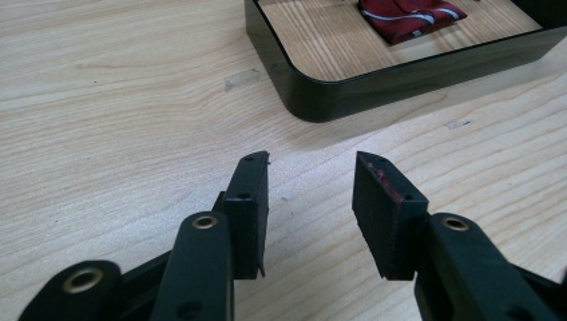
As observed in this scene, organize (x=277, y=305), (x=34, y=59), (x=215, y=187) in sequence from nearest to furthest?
1. (x=277, y=305)
2. (x=215, y=187)
3. (x=34, y=59)

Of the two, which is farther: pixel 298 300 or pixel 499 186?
pixel 499 186

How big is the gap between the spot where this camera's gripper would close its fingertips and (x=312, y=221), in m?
0.025

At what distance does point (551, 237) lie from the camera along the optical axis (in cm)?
13.5

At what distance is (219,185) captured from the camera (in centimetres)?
13.2

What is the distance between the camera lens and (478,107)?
0.171 metres

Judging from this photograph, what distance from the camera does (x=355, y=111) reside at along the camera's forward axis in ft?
0.512

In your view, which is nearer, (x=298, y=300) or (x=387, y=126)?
(x=298, y=300)

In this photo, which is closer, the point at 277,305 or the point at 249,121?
the point at 277,305

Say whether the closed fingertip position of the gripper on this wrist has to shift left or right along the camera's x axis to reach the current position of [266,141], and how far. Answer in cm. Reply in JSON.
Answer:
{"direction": "left", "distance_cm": 1.8}

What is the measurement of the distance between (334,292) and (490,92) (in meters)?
0.157

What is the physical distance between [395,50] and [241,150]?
0.369 feet

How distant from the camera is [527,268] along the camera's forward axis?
0.126 meters

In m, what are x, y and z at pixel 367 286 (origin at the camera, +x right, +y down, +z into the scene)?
(0.034, 0.051, 0.116)

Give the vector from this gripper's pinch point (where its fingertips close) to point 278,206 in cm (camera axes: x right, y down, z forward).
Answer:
(-1.2, 1.4, 1.7)

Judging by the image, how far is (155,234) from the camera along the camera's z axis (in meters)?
0.118

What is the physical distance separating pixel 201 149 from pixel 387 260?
0.319ft

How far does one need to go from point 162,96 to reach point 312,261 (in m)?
0.111

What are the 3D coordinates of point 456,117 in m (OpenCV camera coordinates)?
(0.100, -0.025, 0.166)

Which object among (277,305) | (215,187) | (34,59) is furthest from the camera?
(34,59)

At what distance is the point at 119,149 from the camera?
5.32 inches

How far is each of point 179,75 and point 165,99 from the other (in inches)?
0.71

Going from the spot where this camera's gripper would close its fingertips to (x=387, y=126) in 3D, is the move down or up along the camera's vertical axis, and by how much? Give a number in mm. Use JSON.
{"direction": "up", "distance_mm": 25}

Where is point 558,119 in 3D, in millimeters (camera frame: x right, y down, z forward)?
(165, -24, 172)

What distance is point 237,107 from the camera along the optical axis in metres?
0.154

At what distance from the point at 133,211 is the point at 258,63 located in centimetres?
10.5

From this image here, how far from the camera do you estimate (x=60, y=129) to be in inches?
5.39
